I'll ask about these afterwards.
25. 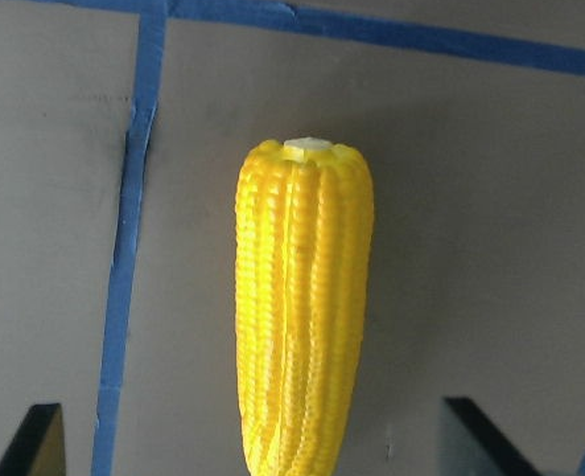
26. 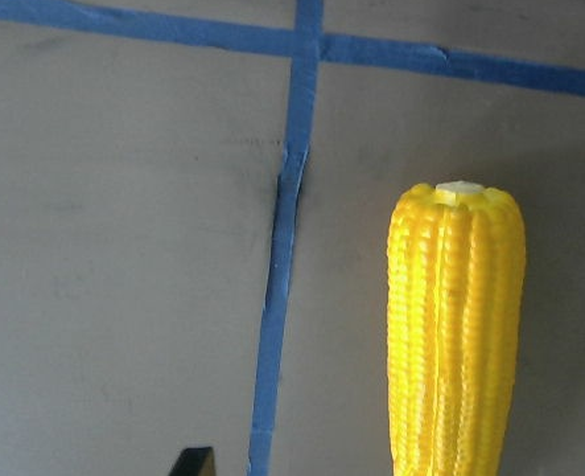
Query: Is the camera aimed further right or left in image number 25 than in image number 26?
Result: right
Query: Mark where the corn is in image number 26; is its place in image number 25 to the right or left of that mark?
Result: left
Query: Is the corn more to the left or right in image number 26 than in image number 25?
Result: right
